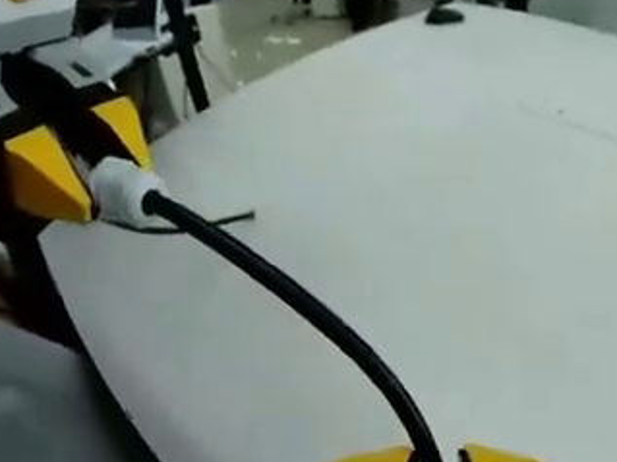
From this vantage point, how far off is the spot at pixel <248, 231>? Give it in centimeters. Maybe 41.0 centimeters.
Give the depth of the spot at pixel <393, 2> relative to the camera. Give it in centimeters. Its depth is about 326.1 centimeters.
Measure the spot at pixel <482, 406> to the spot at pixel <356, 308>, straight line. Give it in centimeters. 12.2 centimeters
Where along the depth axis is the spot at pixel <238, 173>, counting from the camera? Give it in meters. Estimated at 0.499 meters.
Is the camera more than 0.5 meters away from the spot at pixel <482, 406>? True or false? false
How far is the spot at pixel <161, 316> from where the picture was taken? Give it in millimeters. It's about 352 millimeters away.
